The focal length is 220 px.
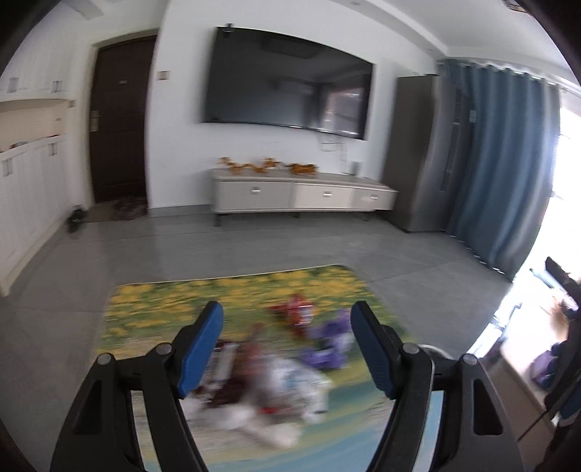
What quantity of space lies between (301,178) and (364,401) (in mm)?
1705

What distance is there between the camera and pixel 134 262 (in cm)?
116.7

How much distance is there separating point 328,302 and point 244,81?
5.715 ft

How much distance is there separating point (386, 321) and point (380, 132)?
2.317 m

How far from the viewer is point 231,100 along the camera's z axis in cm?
144.3

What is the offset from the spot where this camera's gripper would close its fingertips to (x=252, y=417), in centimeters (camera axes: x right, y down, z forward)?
(-4.4, 18.6, 9.1)

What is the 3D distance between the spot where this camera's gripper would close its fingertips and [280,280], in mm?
380

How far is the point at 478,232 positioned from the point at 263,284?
265.3 cm

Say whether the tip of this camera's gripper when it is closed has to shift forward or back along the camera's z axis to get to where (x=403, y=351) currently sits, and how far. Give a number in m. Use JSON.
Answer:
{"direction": "back", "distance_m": 0.063}

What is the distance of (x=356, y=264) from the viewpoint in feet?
4.839

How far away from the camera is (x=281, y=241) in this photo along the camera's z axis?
5.352ft

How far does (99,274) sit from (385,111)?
2.936 m

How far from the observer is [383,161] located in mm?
2272

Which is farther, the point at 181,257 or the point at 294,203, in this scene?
the point at 294,203

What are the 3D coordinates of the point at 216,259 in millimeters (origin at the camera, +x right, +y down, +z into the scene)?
(-441, 87, 1333)

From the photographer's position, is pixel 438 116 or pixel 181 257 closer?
pixel 181 257

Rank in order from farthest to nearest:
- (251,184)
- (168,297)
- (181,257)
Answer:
1. (251,184)
2. (181,257)
3. (168,297)

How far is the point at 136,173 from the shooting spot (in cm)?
193.0

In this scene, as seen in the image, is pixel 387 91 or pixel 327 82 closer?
pixel 327 82

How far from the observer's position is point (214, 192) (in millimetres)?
1609

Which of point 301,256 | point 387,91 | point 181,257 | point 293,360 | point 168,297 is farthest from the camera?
point 387,91

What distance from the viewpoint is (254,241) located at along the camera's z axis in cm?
157.9

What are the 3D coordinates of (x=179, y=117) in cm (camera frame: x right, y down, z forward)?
(-86.6, -101.6, 142.0)

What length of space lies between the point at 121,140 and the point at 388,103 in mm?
2919

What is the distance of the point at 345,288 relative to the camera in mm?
505

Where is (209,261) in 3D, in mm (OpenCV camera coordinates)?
(-475, 101, 1299)

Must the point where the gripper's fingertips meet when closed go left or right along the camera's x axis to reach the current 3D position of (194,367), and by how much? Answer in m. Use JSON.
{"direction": "left", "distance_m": 0.037}
